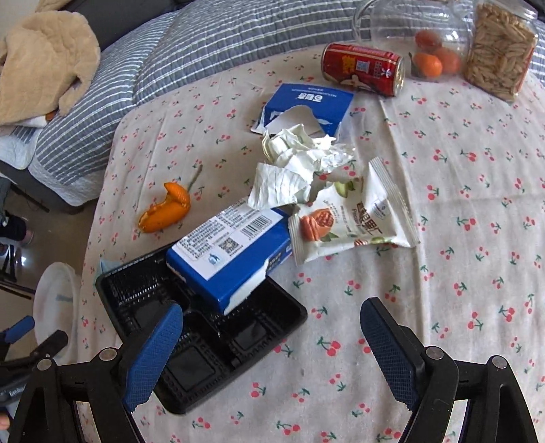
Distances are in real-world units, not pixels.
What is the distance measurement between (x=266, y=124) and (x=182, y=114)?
158 mm

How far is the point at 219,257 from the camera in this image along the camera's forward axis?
166 mm

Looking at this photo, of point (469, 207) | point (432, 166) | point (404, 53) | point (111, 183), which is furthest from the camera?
point (111, 183)

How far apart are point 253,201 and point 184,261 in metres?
0.069

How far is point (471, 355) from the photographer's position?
130 millimetres

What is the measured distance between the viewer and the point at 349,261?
0.195 metres

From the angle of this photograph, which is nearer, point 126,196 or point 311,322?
point 311,322

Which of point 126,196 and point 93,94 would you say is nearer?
point 126,196

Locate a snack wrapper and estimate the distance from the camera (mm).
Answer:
(358,218), 203 mm

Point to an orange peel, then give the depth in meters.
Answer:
[167,211], 0.250 meters

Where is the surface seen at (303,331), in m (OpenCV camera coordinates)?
(0.024, 0.080, 0.185)

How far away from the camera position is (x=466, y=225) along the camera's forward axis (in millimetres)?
169

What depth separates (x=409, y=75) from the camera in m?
0.239

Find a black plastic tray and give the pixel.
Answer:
(204,344)

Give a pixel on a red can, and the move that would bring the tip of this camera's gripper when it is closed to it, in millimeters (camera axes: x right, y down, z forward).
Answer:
(361,68), offset (93, -207, 85)

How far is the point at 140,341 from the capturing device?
7.5cm

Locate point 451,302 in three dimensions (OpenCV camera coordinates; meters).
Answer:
(0.138, 0.057, 0.152)

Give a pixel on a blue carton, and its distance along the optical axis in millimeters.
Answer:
[228, 259], 166 millimeters

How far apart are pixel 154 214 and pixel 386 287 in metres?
0.239

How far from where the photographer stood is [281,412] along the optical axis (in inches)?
6.36

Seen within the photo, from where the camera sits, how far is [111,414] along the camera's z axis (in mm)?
42

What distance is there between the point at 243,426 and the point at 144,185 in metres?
0.300
